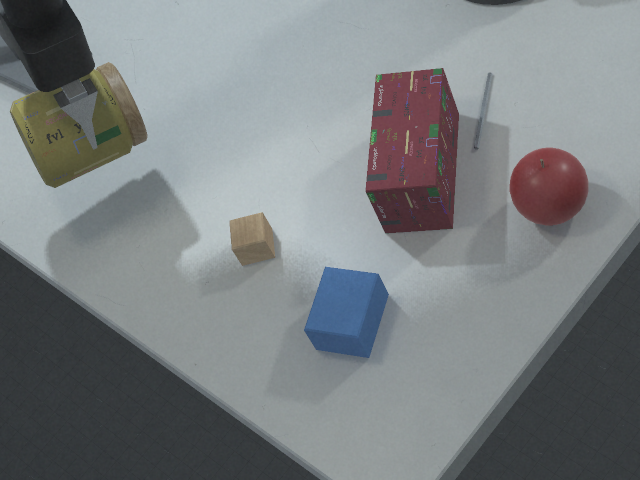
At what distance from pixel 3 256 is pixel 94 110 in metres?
1.248

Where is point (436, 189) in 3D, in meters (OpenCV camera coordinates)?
(0.099, -0.043, 1.246)

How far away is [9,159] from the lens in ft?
4.891

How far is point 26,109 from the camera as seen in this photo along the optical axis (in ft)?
4.218

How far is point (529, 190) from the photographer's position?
123.2 cm

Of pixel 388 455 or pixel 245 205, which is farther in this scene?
pixel 245 205

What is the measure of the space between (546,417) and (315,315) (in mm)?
889

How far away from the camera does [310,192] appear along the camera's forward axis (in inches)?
53.68

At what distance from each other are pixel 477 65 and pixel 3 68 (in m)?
0.503

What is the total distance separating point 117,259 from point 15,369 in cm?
102.8

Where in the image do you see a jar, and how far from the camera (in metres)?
[67,138], 1.283 metres

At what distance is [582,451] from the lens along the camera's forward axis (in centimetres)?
201.4

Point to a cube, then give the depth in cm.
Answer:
(252,239), 131.5 cm

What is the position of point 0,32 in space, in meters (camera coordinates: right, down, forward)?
(-0.326, -0.212, 1.501)

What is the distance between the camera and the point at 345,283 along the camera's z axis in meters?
1.254

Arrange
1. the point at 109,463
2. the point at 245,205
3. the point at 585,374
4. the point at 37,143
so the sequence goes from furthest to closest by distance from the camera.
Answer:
1. the point at 109,463
2. the point at 585,374
3. the point at 245,205
4. the point at 37,143

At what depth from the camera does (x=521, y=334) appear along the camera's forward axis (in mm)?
1227

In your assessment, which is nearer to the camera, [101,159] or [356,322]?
[356,322]

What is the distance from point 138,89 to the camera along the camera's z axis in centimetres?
149.0
